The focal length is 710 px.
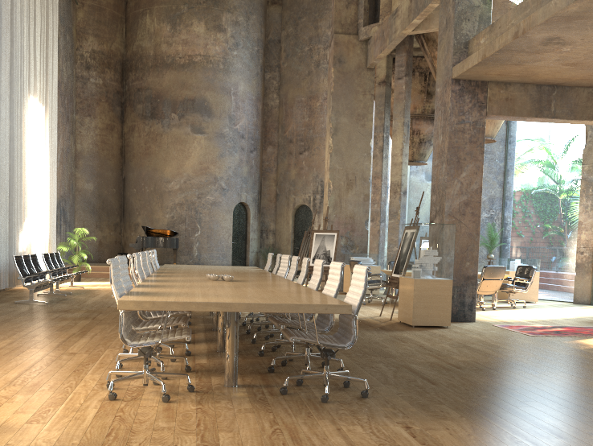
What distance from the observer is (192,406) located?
4899 mm

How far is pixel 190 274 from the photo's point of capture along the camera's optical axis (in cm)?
859

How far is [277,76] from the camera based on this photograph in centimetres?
2670

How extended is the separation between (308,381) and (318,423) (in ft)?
4.64

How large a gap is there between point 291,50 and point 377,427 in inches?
899

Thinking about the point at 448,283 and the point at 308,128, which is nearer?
the point at 448,283

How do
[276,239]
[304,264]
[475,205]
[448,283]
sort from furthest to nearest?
1. [276,239]
2. [475,205]
3. [448,283]
4. [304,264]

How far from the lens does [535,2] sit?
30.8 feet

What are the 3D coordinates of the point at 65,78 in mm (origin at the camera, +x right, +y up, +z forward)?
(-7069, 4371, 22065)

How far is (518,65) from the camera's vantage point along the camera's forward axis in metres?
10.6

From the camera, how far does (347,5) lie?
60.9ft

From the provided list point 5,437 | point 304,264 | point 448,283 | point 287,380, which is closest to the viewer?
point 5,437

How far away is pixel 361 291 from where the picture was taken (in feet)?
17.5

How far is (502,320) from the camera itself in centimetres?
1189

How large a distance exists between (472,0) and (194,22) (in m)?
14.5

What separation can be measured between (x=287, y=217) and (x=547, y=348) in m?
17.6

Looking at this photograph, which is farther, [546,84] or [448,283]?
[546,84]

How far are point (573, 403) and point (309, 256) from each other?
11420 millimetres

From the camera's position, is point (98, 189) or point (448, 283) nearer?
point (448, 283)

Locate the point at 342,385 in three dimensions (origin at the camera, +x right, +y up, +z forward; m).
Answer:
(0.39, -1.36, 5.85)

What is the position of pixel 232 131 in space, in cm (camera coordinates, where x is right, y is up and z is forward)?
(-221, 310, 2479)

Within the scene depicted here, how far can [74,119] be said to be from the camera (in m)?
23.7

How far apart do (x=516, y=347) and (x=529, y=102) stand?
4737 millimetres
